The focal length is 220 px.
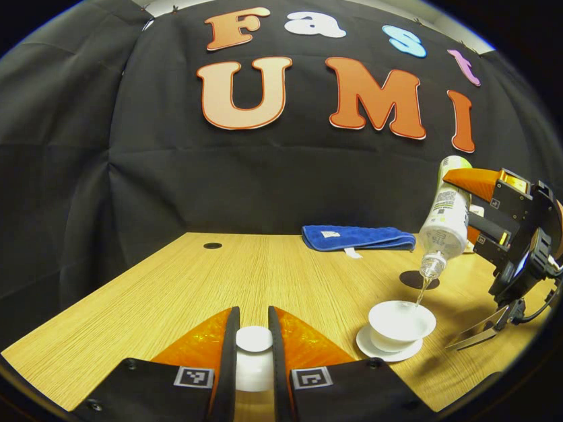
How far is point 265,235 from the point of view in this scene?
71.8 cm

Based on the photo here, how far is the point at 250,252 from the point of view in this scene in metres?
0.559

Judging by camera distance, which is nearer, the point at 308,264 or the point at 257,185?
the point at 308,264

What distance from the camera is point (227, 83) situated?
21.45 inches

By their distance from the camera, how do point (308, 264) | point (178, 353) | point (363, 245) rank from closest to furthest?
1. point (178, 353)
2. point (308, 264)
3. point (363, 245)

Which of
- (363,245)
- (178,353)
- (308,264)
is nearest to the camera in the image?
(178,353)

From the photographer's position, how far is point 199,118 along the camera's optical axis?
22.59 inches

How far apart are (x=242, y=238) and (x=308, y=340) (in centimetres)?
59.7

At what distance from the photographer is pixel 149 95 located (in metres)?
0.514

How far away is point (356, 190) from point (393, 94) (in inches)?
15.81

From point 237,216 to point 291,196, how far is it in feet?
0.623

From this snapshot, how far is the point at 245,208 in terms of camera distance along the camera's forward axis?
2.225 ft

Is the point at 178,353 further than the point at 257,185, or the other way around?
the point at 257,185

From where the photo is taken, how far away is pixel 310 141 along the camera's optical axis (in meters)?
0.612

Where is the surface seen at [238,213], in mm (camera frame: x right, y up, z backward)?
(-137, -7, -682)

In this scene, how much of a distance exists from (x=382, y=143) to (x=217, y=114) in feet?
1.705

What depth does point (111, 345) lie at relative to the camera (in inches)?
5.89

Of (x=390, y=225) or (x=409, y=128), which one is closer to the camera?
(x=409, y=128)

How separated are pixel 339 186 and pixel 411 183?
26.5 cm

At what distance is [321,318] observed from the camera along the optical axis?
0.280 m

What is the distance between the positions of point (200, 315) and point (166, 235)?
0.490 meters

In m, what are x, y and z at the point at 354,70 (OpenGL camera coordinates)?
(0.257, 0.515, -0.526)

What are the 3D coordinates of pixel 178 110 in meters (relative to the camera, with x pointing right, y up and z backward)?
(-0.313, 0.368, -0.556)
